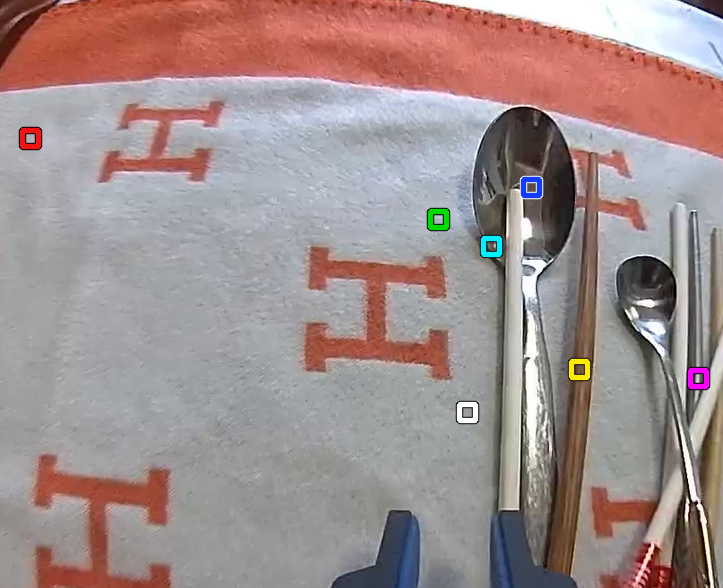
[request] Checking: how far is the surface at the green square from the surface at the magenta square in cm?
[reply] 11.2
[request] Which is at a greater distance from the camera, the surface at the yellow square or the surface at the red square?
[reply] surface at the red square
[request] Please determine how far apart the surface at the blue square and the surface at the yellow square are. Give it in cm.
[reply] 6.6
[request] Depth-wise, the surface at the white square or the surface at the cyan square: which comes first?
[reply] surface at the white square
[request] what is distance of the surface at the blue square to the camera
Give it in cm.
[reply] 18.7
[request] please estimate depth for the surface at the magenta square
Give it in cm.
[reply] 17.1
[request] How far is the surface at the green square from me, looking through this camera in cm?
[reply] 19.7
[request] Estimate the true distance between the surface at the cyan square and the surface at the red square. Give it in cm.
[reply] 20.3
